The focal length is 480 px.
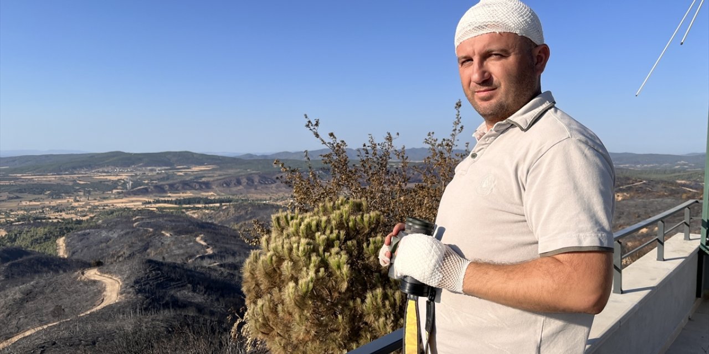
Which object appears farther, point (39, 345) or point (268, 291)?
point (39, 345)

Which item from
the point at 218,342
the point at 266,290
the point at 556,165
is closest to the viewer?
the point at 556,165

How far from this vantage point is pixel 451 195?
1316 mm

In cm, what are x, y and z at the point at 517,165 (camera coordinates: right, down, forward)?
(37, -3, 110)

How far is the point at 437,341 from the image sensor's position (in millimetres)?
1370

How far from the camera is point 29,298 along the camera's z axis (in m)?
17.4

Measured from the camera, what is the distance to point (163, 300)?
14984mm

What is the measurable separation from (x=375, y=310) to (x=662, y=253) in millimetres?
3064

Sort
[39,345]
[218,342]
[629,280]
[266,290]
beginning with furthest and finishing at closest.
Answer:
[39,345] > [218,342] > [266,290] > [629,280]

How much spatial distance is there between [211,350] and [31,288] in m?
16.3

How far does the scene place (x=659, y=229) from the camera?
499 centimetres

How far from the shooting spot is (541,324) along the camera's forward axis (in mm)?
1158

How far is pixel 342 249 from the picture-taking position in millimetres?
4742

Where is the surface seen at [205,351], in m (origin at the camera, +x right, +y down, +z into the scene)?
(-1.88, 2.20, 6.05)

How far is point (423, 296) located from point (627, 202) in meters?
20.1

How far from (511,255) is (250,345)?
5562mm

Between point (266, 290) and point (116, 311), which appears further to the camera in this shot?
point (116, 311)

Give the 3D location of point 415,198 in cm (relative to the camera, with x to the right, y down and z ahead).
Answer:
(91, 32, 709)

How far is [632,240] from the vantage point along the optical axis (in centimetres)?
1374

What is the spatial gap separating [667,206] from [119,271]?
65.2 ft

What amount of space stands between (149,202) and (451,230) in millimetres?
78661

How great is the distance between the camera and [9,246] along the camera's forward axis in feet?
106

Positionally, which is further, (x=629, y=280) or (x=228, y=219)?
(x=228, y=219)
